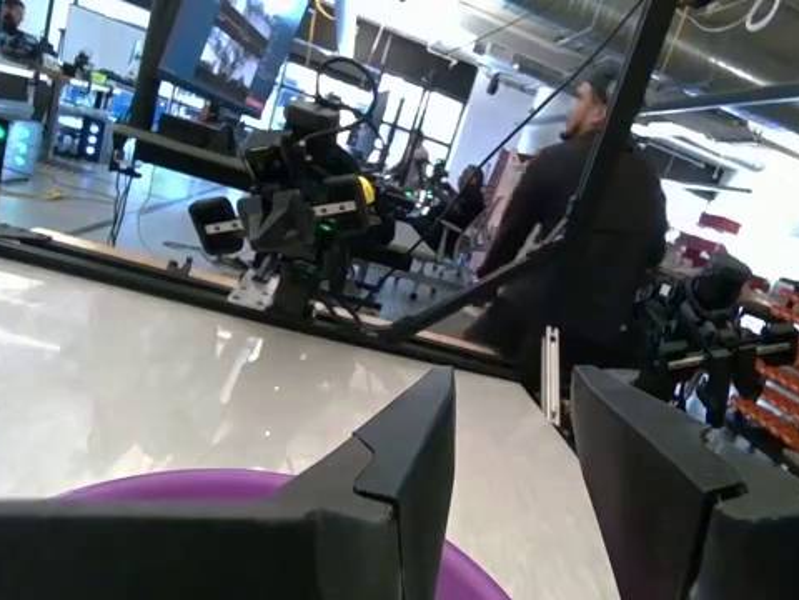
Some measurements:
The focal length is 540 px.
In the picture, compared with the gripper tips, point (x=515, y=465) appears lower.
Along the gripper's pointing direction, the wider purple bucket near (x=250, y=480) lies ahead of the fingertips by 0.035 m.
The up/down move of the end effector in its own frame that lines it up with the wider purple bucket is 0.048 m down.
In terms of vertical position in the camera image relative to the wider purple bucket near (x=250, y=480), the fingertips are further up.
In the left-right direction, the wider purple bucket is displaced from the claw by 0.073 m left.
